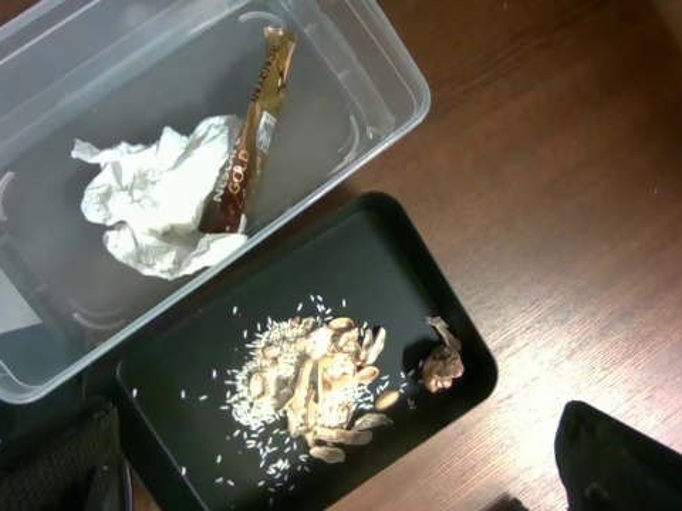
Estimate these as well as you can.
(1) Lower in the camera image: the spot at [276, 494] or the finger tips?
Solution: The spot at [276, 494] is lower in the camera image.
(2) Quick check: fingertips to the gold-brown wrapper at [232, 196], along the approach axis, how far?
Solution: That'd be 10 in.
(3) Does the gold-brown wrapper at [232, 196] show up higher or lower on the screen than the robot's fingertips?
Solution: The gold-brown wrapper at [232, 196] is higher in the shot.
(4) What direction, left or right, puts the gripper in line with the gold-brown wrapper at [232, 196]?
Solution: I'm going with left.
